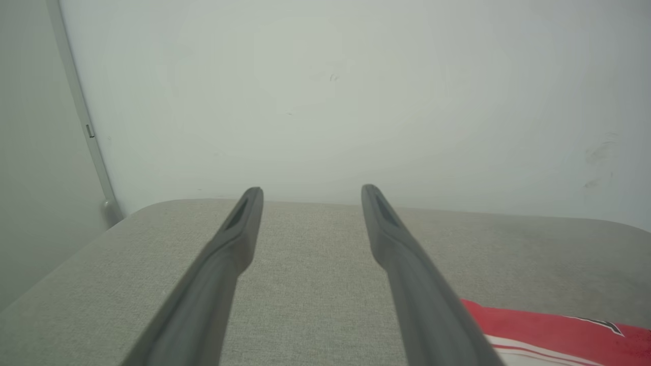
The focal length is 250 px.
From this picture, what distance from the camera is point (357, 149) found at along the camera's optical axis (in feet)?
2.178

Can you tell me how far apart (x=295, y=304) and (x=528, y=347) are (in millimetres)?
242

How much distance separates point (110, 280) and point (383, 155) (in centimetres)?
59.2

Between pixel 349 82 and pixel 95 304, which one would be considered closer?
pixel 95 304

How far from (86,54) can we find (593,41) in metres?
1.247

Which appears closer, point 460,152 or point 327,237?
point 327,237

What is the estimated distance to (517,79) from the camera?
1.916ft

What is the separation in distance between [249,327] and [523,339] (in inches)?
11.05

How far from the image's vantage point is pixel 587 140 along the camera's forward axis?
24.70 inches

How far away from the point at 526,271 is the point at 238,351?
1.268ft

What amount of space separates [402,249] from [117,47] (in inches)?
32.53

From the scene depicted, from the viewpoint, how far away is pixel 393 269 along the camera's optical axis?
7.4cm

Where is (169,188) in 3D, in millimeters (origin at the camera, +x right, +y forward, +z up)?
(-467, 745, -42)

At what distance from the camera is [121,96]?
64.6 cm

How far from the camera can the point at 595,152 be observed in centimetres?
63.8

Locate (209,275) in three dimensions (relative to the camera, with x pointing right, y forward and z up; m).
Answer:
(-0.031, 0.066, -0.027)

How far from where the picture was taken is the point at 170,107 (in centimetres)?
65.0

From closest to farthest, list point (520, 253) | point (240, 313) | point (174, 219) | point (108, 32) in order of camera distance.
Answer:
point (240, 313), point (520, 253), point (174, 219), point (108, 32)

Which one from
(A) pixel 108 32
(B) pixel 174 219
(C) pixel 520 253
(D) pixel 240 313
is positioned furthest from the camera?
(A) pixel 108 32

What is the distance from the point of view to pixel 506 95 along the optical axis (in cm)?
59.9

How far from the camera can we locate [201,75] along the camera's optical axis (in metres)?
0.616

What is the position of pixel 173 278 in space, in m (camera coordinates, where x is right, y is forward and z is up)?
(-0.195, 0.317, -0.134)

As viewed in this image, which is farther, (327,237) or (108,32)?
(108,32)
